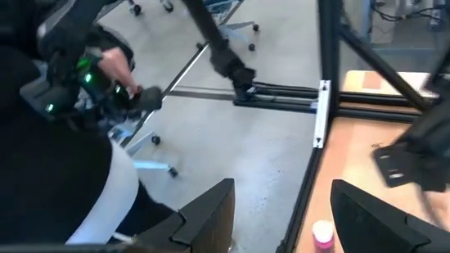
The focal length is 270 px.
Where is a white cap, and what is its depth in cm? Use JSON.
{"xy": [322, 226], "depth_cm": 39.3}
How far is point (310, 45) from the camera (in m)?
2.42
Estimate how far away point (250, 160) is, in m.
1.72
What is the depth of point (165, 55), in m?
2.94
